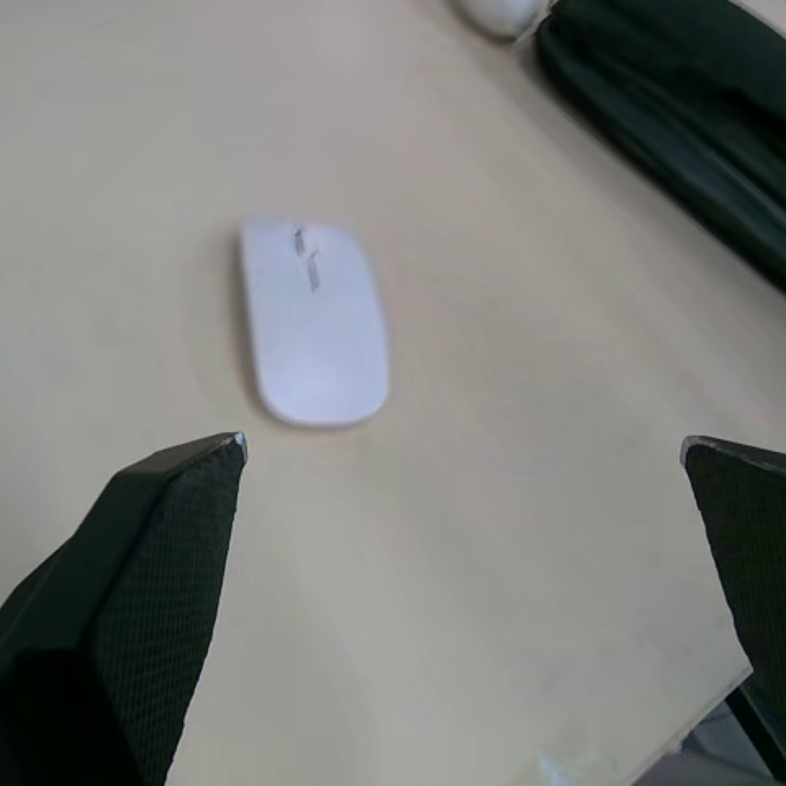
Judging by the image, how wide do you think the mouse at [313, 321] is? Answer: Somewhere near 5.9 centimetres.
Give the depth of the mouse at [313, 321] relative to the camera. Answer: The camera is 27.2 centimetres from the mouse at [313, 321].
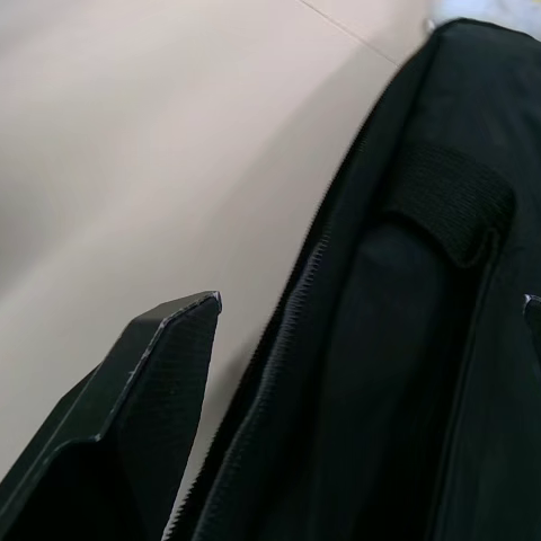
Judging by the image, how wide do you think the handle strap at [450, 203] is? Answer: Somewhere near 4.5 centimetres.
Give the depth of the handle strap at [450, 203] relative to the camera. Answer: The camera is 15.0 centimetres from the handle strap at [450, 203].
